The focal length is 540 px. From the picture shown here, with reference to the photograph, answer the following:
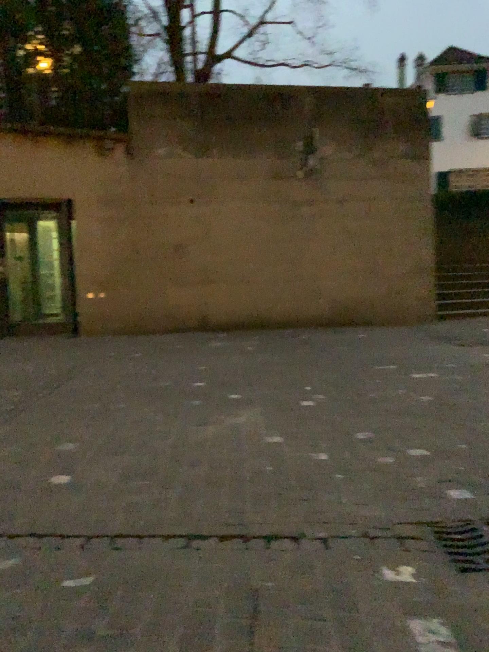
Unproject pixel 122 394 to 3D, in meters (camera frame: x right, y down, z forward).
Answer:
(-0.98, 0.61, 4.39)

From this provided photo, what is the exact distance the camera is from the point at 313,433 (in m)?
3.45

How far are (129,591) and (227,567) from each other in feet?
1.14

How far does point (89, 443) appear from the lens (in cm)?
329

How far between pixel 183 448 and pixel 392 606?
173 cm

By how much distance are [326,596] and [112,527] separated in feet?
3.18

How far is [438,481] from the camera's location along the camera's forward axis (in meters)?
2.70

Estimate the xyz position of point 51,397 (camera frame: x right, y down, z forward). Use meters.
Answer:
(-1.54, 0.63, 4.34)

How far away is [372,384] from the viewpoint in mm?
4570

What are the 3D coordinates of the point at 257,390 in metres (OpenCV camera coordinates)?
(0.12, 0.59, 4.53)

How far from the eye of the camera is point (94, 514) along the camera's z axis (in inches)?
94.1

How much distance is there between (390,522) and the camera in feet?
7.57

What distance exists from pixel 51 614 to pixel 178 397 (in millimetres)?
2667

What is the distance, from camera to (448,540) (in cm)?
215

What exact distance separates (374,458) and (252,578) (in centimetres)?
133

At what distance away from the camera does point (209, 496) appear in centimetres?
257

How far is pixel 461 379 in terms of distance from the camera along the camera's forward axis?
4.61m

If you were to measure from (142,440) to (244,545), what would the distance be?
1372 millimetres
